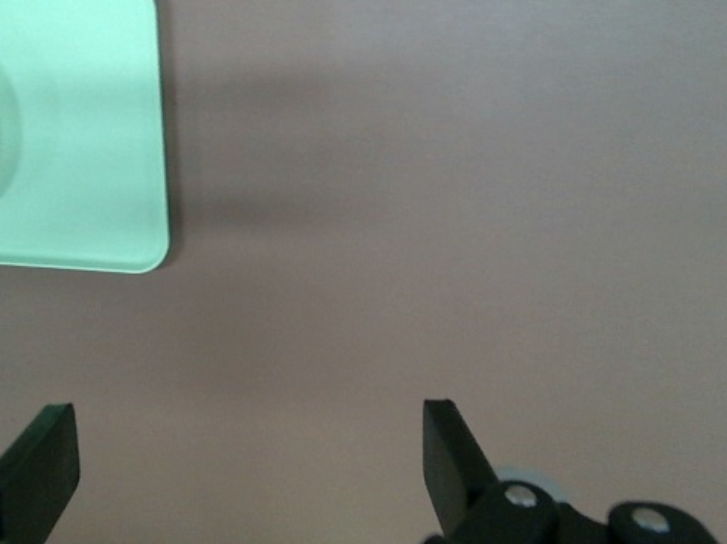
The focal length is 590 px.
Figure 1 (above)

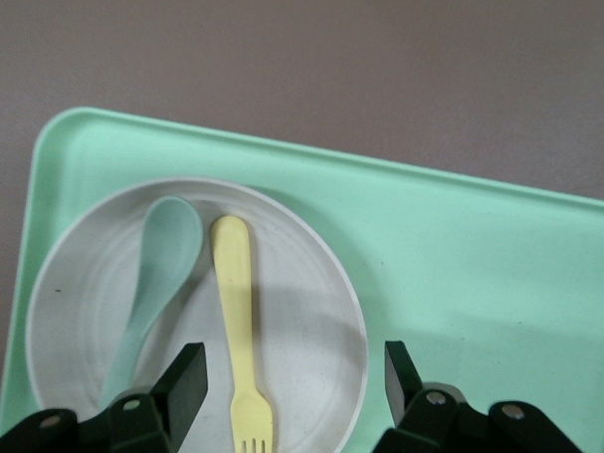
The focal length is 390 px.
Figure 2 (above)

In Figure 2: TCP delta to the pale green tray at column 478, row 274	10.3 cm to the right; 1.8 cm up; 6.2 cm forward
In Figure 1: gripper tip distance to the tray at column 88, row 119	41.4 cm
